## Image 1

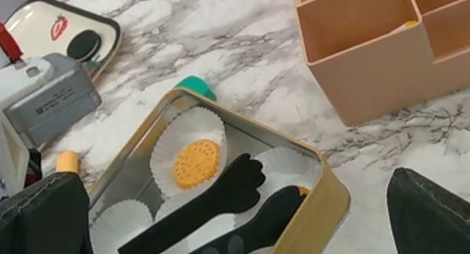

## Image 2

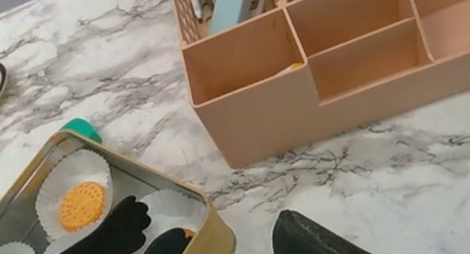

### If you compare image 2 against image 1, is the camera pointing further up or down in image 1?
Down

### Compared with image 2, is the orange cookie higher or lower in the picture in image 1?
Higher

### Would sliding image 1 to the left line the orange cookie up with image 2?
Yes

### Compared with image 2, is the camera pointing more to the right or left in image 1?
Left

